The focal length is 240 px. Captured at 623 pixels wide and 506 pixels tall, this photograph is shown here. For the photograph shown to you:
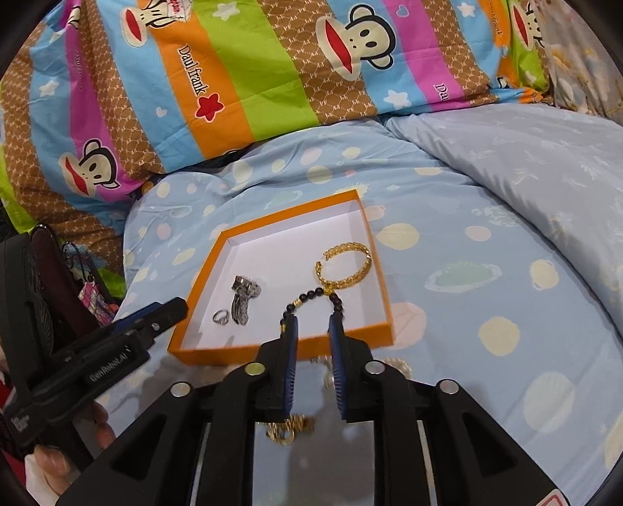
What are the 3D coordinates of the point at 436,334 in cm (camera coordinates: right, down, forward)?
(9.3, 6.0, 15.7)

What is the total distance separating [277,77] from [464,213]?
468 millimetres

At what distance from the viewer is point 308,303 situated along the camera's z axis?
0.225 metres

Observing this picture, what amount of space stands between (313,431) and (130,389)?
240 mm

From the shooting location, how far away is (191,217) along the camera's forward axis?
0.541 m

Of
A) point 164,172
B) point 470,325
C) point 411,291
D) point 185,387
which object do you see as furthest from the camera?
point 164,172

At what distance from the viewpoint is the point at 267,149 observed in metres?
0.508

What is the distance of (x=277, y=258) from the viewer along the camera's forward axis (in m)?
0.299

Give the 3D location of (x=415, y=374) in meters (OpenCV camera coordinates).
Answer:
(0.071, 0.082, 0.140)

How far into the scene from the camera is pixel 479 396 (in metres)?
0.109

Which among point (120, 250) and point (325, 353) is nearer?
point (325, 353)

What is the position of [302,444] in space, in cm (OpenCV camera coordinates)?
(-0.6, 12.8, 12.6)

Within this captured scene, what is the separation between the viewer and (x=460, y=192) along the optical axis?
0.899 ft

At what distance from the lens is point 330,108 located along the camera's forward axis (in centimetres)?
49.4

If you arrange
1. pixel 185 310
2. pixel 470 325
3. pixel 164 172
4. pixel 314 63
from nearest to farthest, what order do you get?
pixel 470 325, pixel 185 310, pixel 314 63, pixel 164 172

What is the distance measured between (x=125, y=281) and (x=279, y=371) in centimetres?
67.2

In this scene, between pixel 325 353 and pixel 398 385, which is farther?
pixel 325 353

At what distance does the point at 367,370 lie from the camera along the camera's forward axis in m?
0.074

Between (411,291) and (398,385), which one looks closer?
(398,385)

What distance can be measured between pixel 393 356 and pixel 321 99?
545 mm

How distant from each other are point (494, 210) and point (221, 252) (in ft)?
1.204

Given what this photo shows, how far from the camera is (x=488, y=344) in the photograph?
132 millimetres

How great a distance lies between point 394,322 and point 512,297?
0.107m
